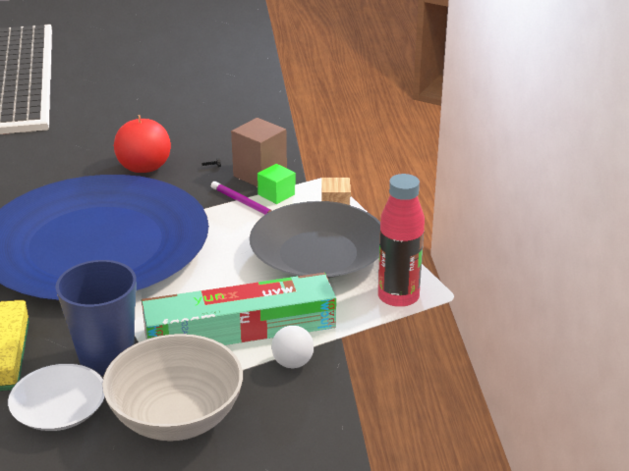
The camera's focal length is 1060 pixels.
Between the cup at 102,321 and the block at 257,149, what's closest to the camera? Answer in JSON. Answer: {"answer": "cup"}
Between point 535,405 and point 208,411, what's closest to the camera? Answer in JSON. Answer: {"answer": "point 208,411"}
Between point 223,276 and point 222,352, what's closest to the camera? Answer in JSON. Answer: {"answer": "point 222,352"}
Between point 120,170 and point 150,338, what's closest to the camera? Answer in JSON. Answer: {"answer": "point 150,338"}
Between point 540,246 and the plate at 98,230, what's closest to the camera? Answer in JSON. Answer: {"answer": "plate at 98,230"}
